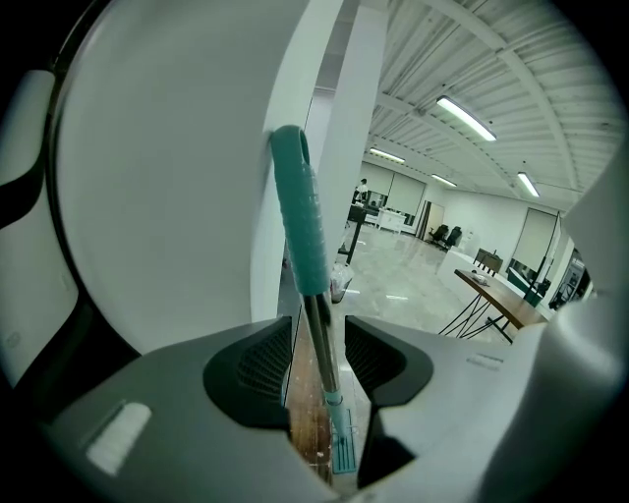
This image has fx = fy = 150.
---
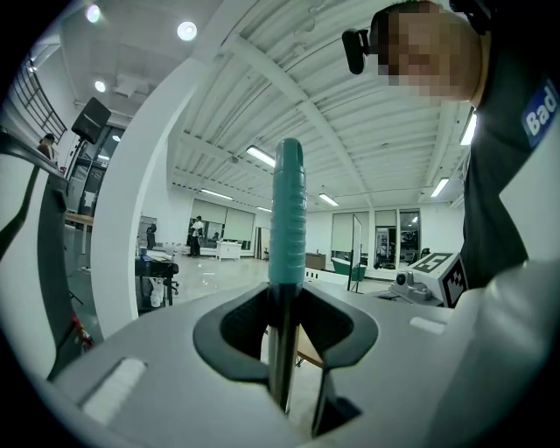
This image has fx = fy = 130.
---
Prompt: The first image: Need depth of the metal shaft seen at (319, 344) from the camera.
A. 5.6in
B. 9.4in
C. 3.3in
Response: C

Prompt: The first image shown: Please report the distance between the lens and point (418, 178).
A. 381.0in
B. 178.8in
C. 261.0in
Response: B

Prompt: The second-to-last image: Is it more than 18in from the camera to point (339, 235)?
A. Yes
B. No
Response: A

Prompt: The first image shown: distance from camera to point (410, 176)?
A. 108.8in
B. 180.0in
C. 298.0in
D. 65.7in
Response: B

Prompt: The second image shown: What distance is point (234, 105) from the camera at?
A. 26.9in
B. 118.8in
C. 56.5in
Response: C

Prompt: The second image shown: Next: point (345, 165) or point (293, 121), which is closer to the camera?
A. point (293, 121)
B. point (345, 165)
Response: A

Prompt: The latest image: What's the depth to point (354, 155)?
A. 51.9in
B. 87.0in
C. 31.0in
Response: B

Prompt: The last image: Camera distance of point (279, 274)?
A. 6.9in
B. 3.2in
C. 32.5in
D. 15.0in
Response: B

